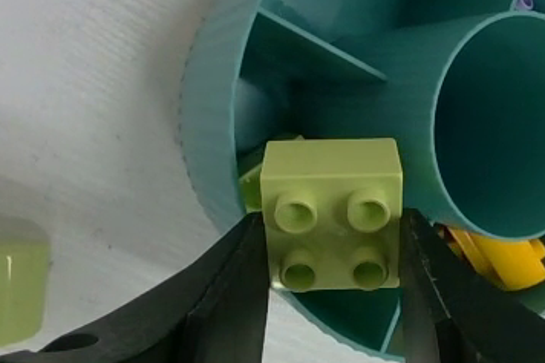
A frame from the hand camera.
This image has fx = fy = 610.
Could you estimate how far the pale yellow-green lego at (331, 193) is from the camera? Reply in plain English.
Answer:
About 5in from the camera.
